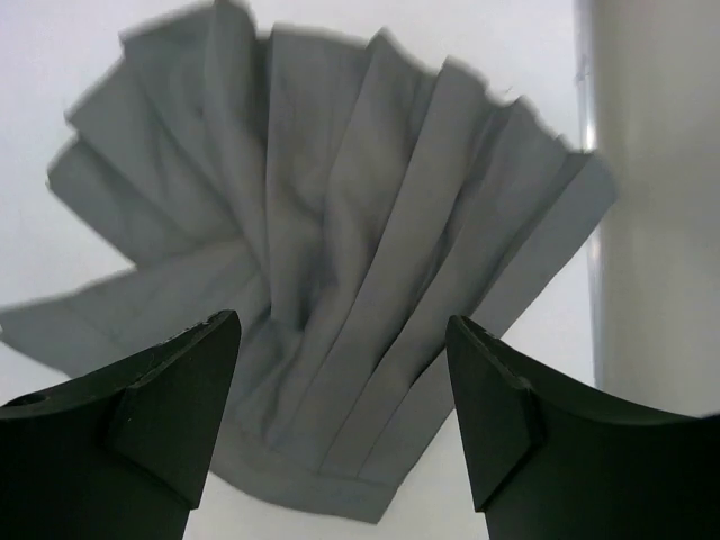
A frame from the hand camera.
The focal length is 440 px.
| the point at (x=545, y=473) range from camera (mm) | 73 |
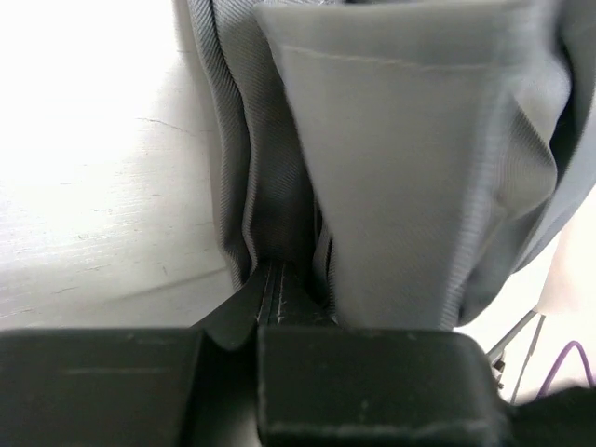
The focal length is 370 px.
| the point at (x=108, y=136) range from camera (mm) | 95 |
